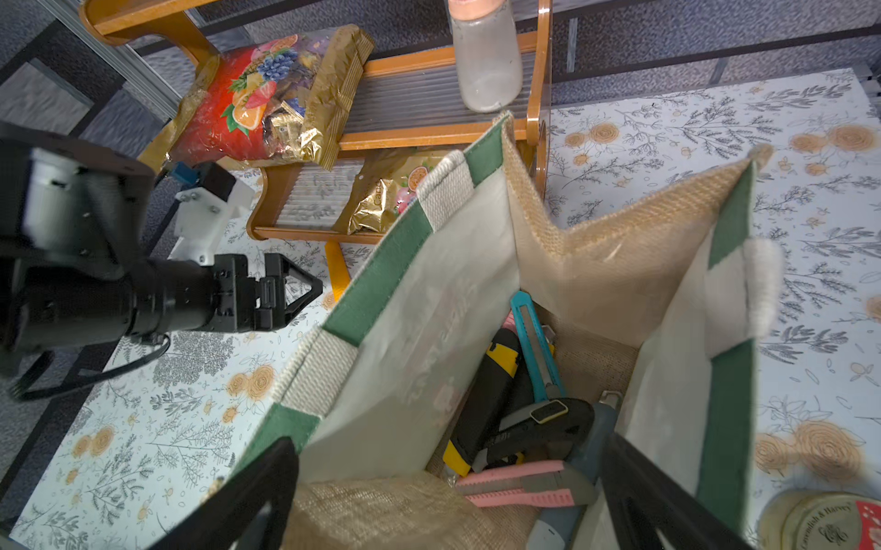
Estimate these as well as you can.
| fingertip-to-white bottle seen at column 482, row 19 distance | 30.4 centimetres |
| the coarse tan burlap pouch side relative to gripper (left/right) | right |
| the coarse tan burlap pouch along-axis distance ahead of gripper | 12.5 centimetres |
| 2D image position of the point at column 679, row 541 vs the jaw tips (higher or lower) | lower |
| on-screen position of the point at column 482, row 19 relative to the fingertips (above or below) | above |
